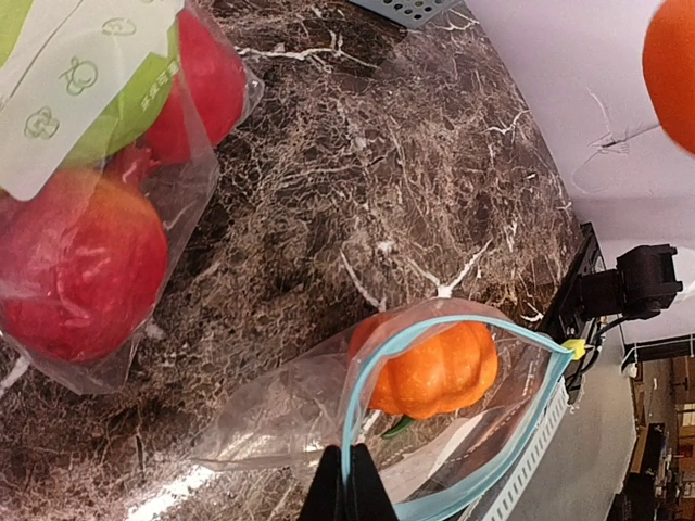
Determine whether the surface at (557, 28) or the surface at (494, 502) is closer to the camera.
The surface at (494, 502)
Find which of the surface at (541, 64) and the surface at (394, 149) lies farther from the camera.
The surface at (541, 64)
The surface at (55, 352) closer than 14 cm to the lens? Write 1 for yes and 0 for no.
1
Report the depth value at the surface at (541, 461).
Roughly 32.9 cm
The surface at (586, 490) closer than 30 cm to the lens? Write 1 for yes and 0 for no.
0
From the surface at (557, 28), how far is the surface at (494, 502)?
Roughly 69.4 cm
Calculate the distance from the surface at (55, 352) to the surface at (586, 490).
Roughly 64.1 cm
